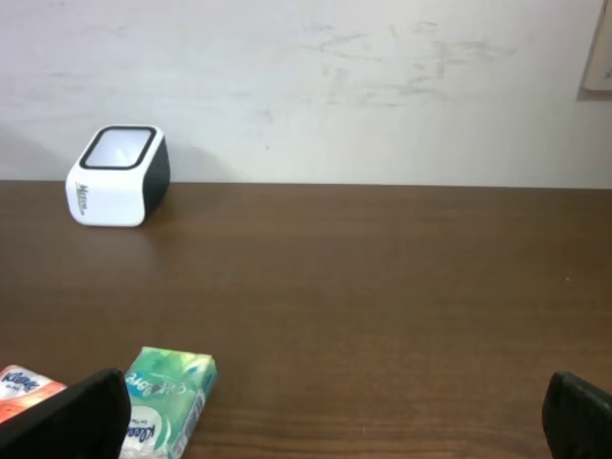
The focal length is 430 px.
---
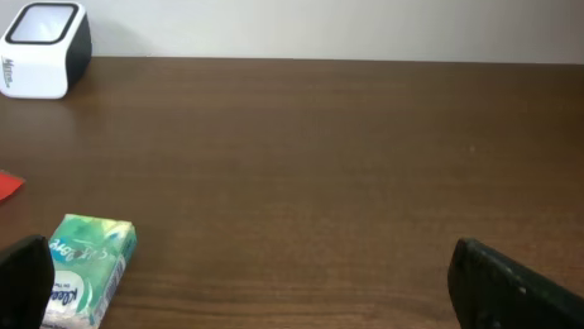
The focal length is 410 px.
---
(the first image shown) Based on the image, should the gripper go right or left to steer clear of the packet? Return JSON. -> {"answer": "right"}
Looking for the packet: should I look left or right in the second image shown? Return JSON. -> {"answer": "left"}
